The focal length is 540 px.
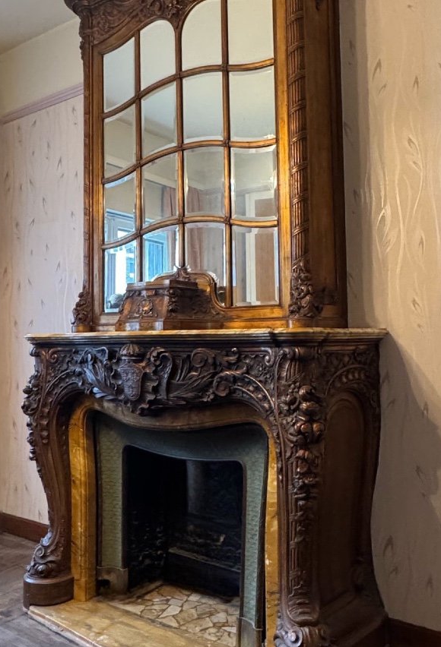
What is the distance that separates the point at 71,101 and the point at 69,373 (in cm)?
149

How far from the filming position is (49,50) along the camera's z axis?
2.86 meters

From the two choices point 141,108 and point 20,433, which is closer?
point 141,108

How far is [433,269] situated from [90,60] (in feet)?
5.46

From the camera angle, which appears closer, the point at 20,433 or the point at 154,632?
the point at 154,632

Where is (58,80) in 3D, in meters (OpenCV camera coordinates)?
(-0.84, -1.26, 2.80)

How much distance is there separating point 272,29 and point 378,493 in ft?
5.25

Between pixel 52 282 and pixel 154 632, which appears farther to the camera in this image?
pixel 52 282

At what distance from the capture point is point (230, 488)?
83.9 inches

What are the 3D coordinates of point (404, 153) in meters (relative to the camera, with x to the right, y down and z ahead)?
(0.62, -0.57, 1.80)

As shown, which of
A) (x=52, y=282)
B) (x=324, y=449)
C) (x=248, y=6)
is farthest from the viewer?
(x=52, y=282)

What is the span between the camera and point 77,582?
215cm

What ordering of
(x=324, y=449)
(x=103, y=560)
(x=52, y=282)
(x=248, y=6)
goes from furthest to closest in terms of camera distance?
(x=52, y=282) → (x=103, y=560) → (x=248, y=6) → (x=324, y=449)

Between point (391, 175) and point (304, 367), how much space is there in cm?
79

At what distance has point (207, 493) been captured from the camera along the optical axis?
2196 millimetres

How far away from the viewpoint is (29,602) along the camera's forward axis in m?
2.09

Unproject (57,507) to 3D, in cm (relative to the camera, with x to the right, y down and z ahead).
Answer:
(-64, 73, 218)

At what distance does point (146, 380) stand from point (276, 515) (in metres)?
0.59

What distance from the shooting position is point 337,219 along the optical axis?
186 cm

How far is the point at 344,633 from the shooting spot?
164cm

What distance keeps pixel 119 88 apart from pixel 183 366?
125 cm

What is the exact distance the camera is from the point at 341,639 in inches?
64.0

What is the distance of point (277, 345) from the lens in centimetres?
153
